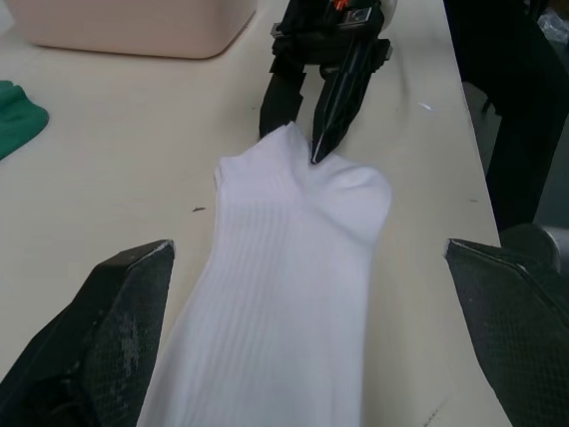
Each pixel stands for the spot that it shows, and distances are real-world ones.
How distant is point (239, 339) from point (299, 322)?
2.8 cm

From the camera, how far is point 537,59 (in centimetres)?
87.0

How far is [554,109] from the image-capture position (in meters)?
0.856

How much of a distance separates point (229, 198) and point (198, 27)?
0.617 ft

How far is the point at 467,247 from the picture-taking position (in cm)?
9.3

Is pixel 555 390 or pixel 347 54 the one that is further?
pixel 347 54

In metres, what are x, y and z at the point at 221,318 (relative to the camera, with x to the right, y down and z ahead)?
(-0.028, 0.047, 0.176)

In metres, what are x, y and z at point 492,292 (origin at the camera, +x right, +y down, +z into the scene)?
(0.043, 0.016, 0.082)

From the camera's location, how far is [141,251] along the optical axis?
0.293ft

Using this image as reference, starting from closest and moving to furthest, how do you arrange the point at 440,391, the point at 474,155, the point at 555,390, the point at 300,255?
1. the point at 555,390
2. the point at 440,391
3. the point at 300,255
4. the point at 474,155

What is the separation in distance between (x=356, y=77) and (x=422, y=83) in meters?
0.131

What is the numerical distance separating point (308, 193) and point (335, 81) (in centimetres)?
6.8

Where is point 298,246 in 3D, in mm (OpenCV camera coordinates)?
(7, 17, 206)

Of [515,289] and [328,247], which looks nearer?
[515,289]

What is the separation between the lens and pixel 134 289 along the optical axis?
7.4 centimetres

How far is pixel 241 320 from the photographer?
0.175 m

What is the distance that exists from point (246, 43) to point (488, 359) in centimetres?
38.1

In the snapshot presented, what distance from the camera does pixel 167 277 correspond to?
10.0cm

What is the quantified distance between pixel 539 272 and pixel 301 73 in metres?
0.231

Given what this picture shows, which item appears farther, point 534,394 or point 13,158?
point 13,158

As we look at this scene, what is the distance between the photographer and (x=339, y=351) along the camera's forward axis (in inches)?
6.57

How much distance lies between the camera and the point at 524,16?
2.968 ft

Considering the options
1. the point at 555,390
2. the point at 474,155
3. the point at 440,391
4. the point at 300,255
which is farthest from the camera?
the point at 474,155
